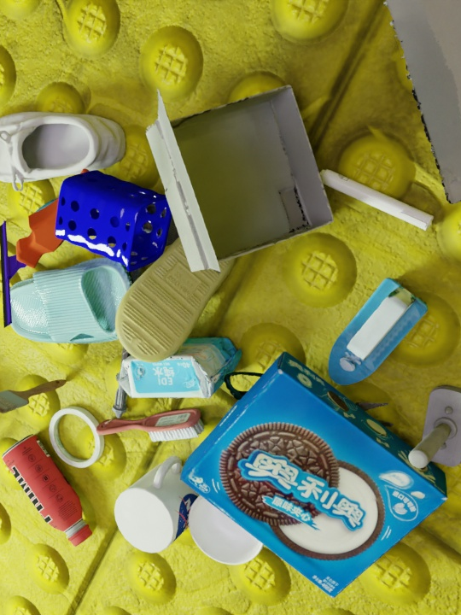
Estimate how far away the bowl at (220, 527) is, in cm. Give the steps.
Edges: (190, 507), (254, 558)
Real span parallel to the image plane ≈ 10.7 cm
Apparent span = √((254 − 190)² + (558 − 507)²) = 82 px
Focal length ≈ 780 px
Distance from the camera = focal length × real span / apparent span = 780 × 10.7 / 82 = 101.8 cm
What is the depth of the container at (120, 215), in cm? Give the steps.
Edges: (57, 201), (167, 240)
Real span parallel to the image plane ≈ 14.1 cm
Apparent span = √((167 − 57)² + (240 − 201)²) = 117 px
Distance from the camera = focal length × real span / apparent span = 780 × 14.1 / 117 = 94.0 cm
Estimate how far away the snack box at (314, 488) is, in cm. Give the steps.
Edges: (226, 412), (396, 544)
Real span parallel to the image plane ≈ 25.1 cm
Apparent span = √((396 − 226)² + (544 − 412)²) = 215 px
Distance from the camera = focal length × real span / apparent span = 780 × 25.1 / 215 = 91.1 cm
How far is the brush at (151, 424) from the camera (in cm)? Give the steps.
Edges: (97, 433), (202, 422)
Real span parallel to the image plane ≈ 14.5 cm
Apparent span = √((202 − 97)² + (433 − 422)²) = 106 px
Distance from the camera = focal length × real span / apparent span = 780 × 14.5 / 106 = 106.7 cm
